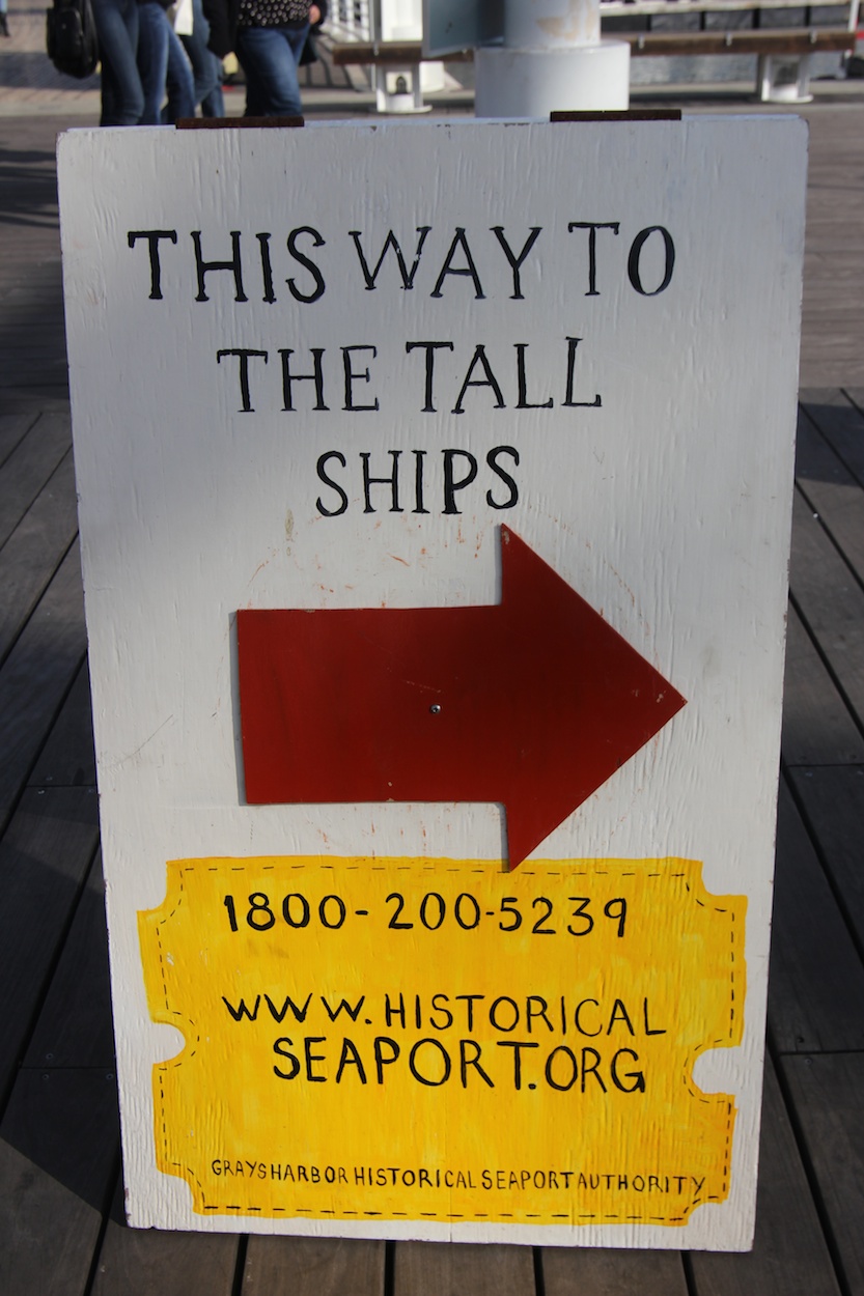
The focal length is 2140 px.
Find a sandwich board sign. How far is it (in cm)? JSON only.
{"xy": [441, 661], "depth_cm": 179.1}
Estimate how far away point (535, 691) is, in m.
1.80
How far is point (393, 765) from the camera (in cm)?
182.0
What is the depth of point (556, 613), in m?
1.77
